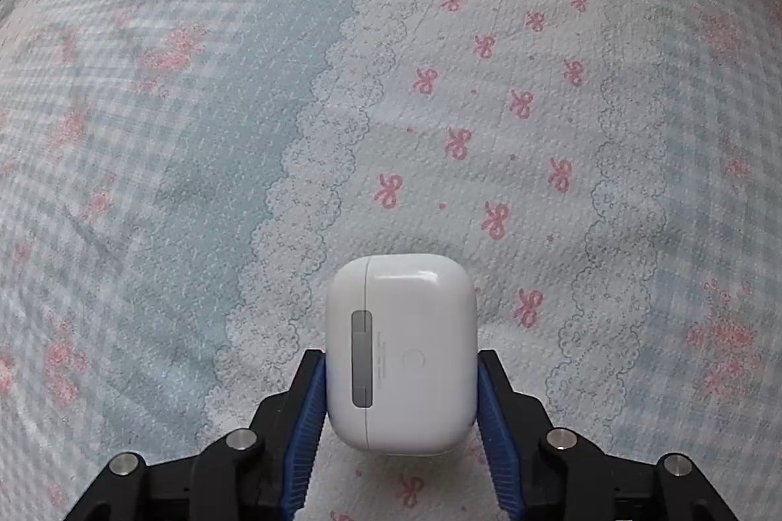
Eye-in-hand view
The cover at (463, 73) stays put; to reach it, must the white earbud case at (401, 353) move farther from the camera or closer to it?

farther

From what you can see, is the white earbud case at (401, 353) narrow enough to fit between fingers opened to 20 millimeters?

no

In the image, is the white earbud case at (401, 353) up or down from the cover at (463, 73)?

down

